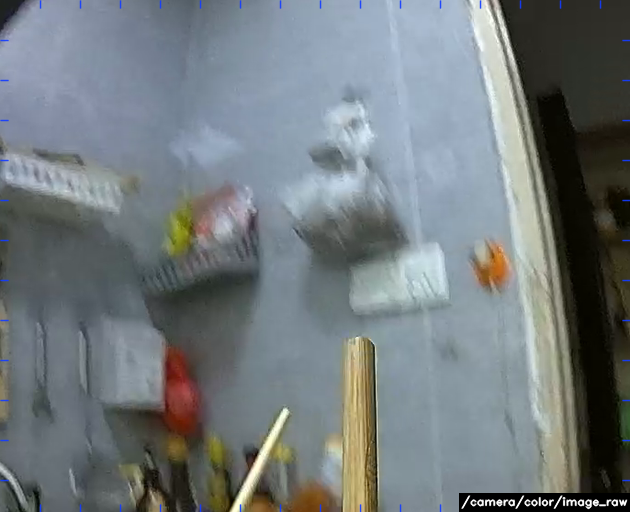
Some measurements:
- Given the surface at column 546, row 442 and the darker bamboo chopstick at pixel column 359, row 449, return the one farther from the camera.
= surface at column 546, row 442
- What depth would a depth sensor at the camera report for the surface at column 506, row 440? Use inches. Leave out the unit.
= 29.9
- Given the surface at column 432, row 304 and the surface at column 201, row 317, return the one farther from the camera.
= surface at column 201, row 317
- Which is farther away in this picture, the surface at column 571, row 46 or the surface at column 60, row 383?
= surface at column 571, row 46
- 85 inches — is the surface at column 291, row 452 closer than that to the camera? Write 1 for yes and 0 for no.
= 1
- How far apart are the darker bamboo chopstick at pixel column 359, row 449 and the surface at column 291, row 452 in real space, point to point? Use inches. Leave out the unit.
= 34.8
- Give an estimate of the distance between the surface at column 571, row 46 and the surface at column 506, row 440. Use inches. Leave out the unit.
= 63.7
